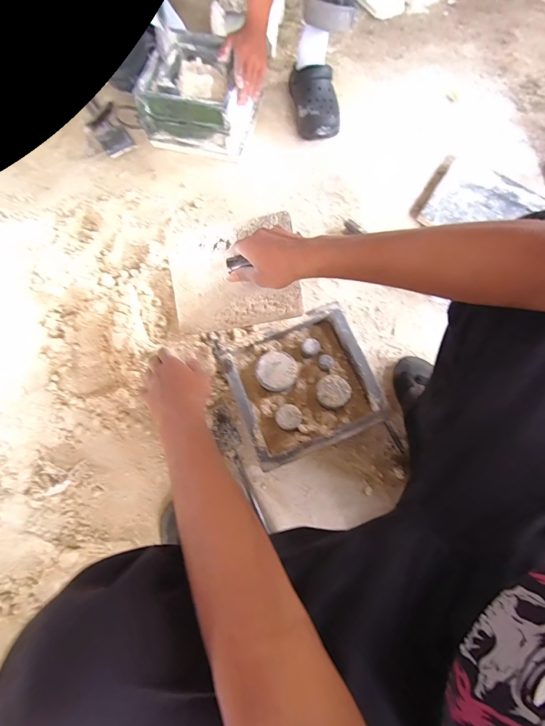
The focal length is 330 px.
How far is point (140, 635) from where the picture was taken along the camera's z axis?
0.688 feet

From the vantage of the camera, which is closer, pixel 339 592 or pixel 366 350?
pixel 339 592

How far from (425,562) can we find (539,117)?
1198mm

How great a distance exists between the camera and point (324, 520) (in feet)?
2.087

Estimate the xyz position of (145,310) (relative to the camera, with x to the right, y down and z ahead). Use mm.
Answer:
(-283, -118, 731)

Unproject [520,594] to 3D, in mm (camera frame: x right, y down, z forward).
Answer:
(191, 178, 252)

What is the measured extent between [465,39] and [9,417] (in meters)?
1.531

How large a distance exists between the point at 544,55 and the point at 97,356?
4.925 feet

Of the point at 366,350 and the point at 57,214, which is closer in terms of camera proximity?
the point at 366,350

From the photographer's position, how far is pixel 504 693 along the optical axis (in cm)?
21.2

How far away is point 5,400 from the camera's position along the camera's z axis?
631 mm

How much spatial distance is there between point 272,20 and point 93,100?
0.529 metres

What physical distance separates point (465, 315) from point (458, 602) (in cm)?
28.9

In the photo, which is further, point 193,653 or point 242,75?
point 242,75

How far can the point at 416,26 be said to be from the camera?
97.0 centimetres

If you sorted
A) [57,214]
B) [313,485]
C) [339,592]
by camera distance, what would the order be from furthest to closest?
[57,214], [313,485], [339,592]

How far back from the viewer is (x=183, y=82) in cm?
74.9

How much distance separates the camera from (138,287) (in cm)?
74.6

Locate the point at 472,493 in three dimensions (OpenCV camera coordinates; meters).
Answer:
(0.201, 0.132, 0.330)

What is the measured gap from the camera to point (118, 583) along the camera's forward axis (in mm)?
227

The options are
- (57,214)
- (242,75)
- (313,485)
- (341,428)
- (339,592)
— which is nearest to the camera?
(339,592)

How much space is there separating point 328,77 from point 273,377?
75.3cm

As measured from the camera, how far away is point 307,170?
0.835 m
